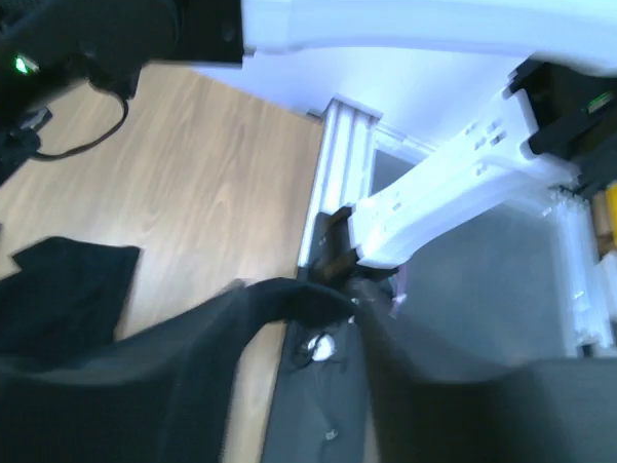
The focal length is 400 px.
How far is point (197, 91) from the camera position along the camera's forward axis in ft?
1.907

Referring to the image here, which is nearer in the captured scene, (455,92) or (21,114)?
(21,114)

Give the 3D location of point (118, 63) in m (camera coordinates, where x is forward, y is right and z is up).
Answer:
(0.154, -0.072, 0.064)

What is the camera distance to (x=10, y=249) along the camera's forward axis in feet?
1.351

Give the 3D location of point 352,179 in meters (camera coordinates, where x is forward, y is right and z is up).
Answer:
(0.616, 0.068, 0.080)

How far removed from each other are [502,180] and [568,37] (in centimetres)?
11.8

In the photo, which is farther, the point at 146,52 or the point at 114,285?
the point at 114,285

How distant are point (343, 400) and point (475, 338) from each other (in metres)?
0.426

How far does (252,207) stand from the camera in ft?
1.768

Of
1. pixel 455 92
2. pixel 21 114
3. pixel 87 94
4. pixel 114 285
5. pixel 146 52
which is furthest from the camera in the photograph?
pixel 455 92

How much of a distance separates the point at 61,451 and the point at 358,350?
462 mm

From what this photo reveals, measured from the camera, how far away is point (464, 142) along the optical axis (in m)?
0.302

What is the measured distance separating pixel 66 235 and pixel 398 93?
50.1 cm

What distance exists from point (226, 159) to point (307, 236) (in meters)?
0.153

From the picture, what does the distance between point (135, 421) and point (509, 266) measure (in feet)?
2.280

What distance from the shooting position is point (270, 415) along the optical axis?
440 mm

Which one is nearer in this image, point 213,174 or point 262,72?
point 213,174

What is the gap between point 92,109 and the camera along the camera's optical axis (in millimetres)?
509

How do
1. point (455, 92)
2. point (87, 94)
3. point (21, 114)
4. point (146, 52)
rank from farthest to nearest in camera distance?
1. point (455, 92)
2. point (87, 94)
3. point (21, 114)
4. point (146, 52)

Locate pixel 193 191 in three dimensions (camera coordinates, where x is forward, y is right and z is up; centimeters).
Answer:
(51.6, -14.6, 5.1)

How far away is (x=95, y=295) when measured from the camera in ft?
1.386

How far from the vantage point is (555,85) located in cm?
24.4

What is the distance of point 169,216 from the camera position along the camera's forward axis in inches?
19.33
